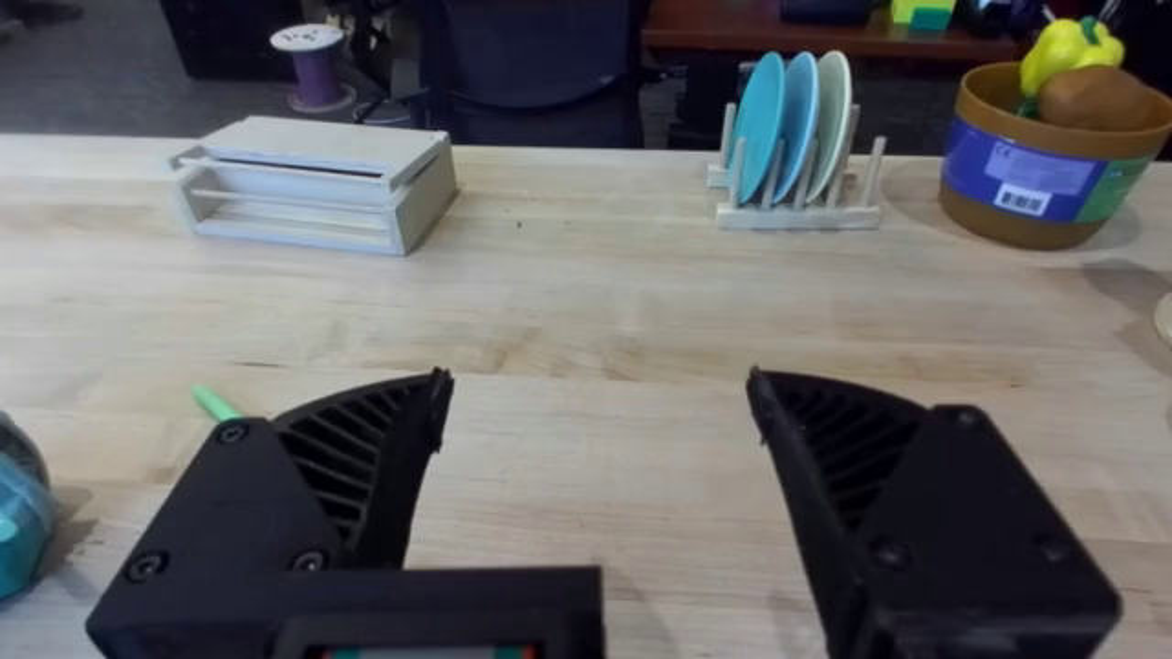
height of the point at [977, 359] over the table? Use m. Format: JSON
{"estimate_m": 0.000}
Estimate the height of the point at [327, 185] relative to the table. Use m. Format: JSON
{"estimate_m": 0.040}
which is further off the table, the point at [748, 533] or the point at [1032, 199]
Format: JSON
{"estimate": "point at [1032, 199]"}
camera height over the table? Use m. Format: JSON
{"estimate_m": 0.287}
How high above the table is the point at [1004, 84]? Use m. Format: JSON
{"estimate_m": 0.083}
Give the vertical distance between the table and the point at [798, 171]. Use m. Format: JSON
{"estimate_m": 0.056}
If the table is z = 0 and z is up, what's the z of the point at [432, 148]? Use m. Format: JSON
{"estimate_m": 0.051}
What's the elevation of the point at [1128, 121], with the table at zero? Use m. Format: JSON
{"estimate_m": 0.089}
